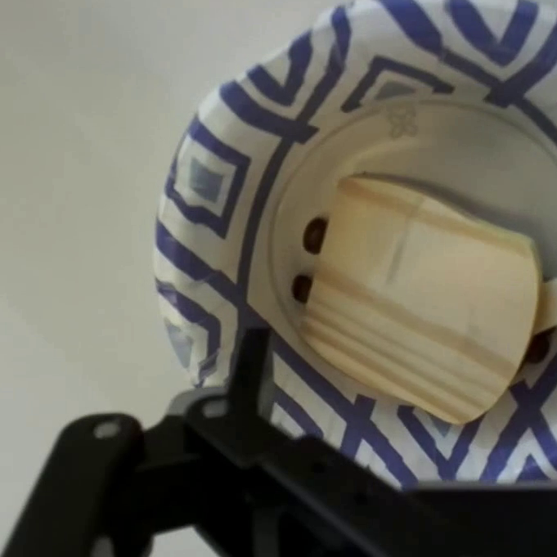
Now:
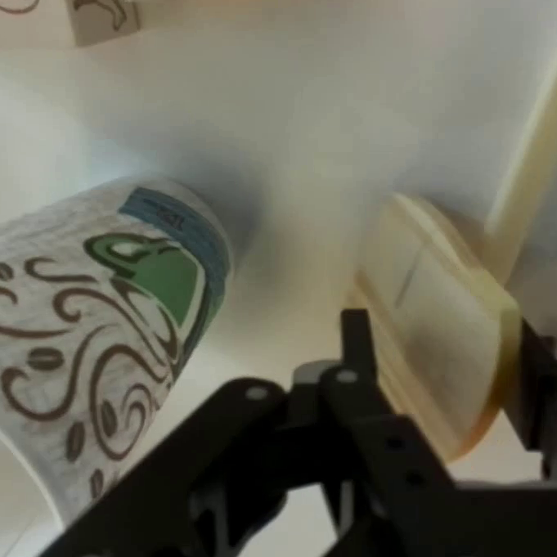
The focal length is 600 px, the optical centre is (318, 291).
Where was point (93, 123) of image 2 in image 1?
out of view
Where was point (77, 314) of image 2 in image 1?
out of view
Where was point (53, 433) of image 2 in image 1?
out of view
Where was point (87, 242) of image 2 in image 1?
out of view
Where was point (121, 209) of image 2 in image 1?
out of view
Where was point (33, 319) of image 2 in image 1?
out of view
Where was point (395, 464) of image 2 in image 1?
on the gripper
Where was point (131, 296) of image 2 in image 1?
out of view
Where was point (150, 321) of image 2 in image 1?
out of view
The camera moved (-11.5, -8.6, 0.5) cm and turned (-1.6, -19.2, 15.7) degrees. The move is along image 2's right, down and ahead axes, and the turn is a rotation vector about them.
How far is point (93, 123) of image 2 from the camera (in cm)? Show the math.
Same point in image 1: out of view, so can't triangulate
Depth by eye: about 20.5 cm
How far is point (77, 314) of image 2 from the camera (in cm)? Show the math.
Same point in image 1: out of view, so can't triangulate
Depth by eye: about 13.8 cm
